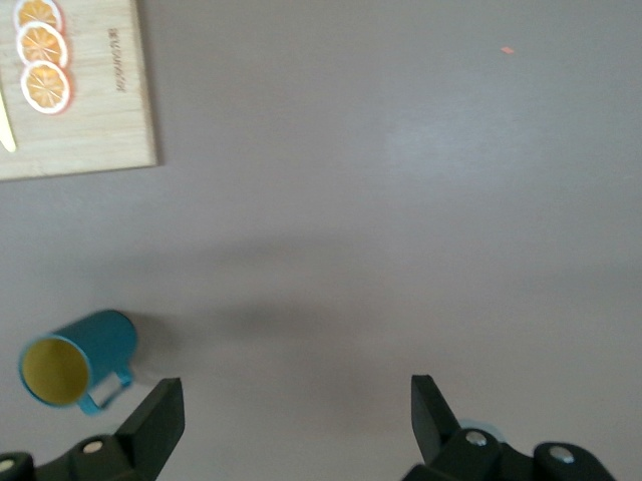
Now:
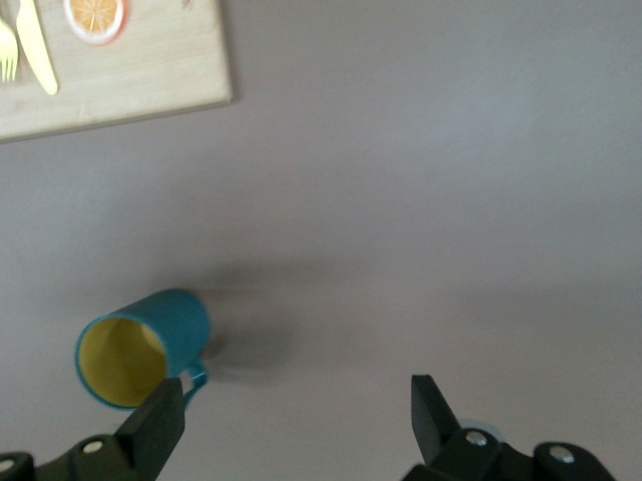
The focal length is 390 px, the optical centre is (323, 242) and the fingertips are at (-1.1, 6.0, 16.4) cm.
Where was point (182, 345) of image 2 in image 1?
[105, 357]
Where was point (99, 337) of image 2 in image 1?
[40, 352]
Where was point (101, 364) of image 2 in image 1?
[42, 373]
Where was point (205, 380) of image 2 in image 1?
[130, 381]
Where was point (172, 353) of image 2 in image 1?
[94, 365]
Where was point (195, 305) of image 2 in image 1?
[123, 322]
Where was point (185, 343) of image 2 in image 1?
[109, 355]
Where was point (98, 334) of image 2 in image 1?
[39, 350]
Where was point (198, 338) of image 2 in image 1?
[124, 349]
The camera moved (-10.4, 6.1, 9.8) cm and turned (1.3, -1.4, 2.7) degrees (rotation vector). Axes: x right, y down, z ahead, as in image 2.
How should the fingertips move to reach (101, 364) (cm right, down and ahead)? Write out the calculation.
Match in image 1: (42, 373)
Lens distortion: too large to triangulate
Depth by eye ≈ 33.1 cm
Right of the camera ≈ -19.1 cm
Down from the camera ≈ 10.5 cm
Offset = (right, down, depth) - fingertips = (-19.1, 10.5, 33.1) - (-1.1, 6.0, 16.4) = (-18.0, 4.5, 16.7) cm
If I closed now, would that point be between the fingertips? no
